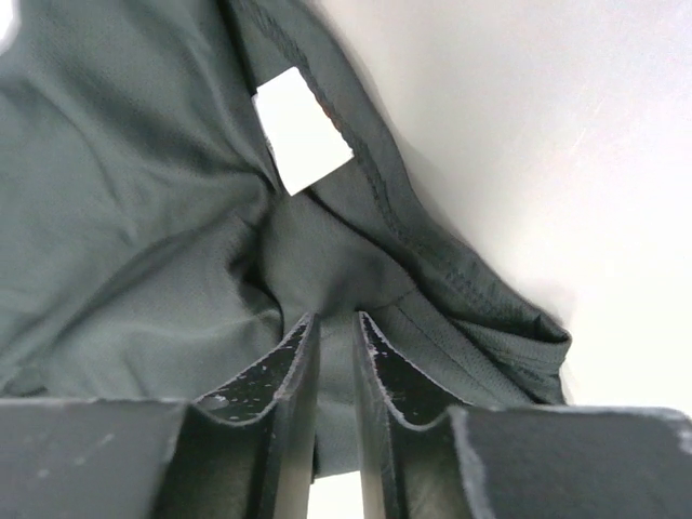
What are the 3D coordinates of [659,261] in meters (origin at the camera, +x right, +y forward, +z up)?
(0.087, 0.117, 0.001)

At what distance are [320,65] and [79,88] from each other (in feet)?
0.243

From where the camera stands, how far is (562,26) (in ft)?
0.332

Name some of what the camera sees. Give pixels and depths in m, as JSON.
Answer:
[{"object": "white neck label", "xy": [301, 130], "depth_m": 0.130}]

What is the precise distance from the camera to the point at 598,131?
0.108m

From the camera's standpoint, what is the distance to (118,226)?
16.2 cm

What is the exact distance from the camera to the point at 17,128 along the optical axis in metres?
0.152

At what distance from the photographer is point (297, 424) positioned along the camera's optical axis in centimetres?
7.4

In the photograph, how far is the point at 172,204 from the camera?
0.149m

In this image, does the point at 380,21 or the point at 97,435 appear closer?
the point at 97,435

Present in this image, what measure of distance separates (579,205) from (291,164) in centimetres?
8.6

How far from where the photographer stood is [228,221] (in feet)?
0.468

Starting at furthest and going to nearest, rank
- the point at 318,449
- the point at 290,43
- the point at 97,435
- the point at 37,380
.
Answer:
1. the point at 37,380
2. the point at 318,449
3. the point at 290,43
4. the point at 97,435

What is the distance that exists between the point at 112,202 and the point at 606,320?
0.566 ft

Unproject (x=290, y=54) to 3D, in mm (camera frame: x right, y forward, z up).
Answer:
(-16, 122, 60)

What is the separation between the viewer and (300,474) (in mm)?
80

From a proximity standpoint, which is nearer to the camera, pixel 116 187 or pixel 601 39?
pixel 601 39
